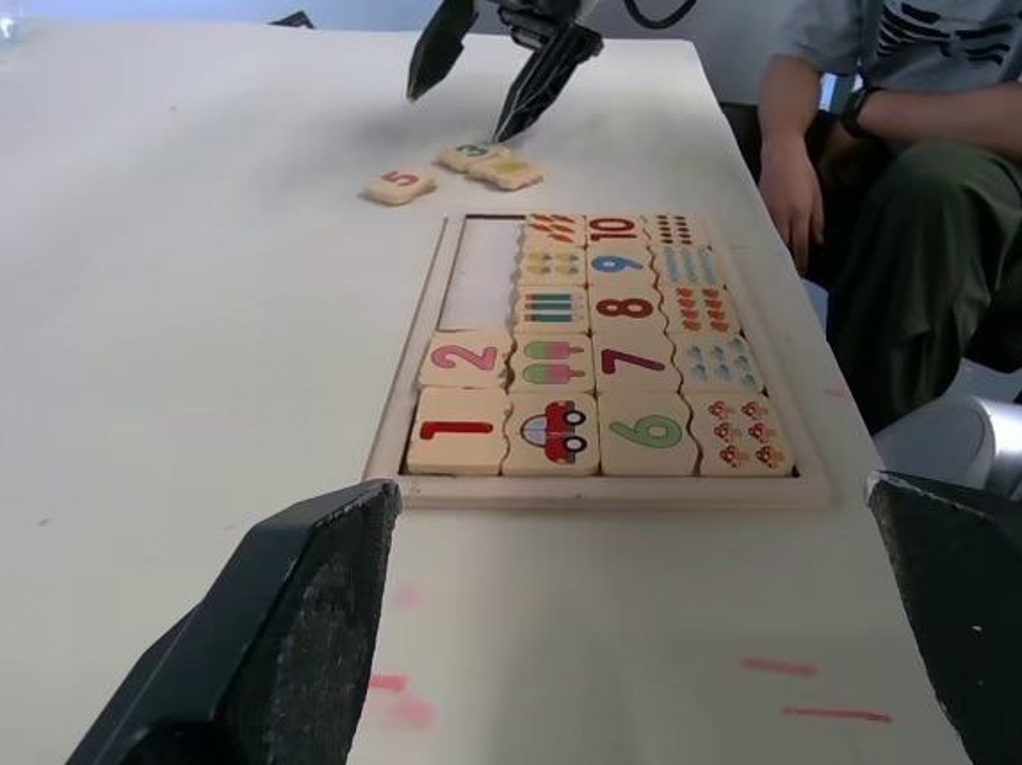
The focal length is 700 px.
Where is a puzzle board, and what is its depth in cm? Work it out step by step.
Pixel: (592, 365)
Opposite edges: (401, 361), (777, 361)
Apparent size = 777 − 401 = 376 px
Physical size ≈ 13.6 cm
Depth = focal length × physical size / apparent size = 700 × 13.6 / 376 = 25.3 cm
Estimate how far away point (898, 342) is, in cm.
81.4
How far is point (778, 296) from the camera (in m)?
0.30
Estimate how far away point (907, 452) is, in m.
0.43
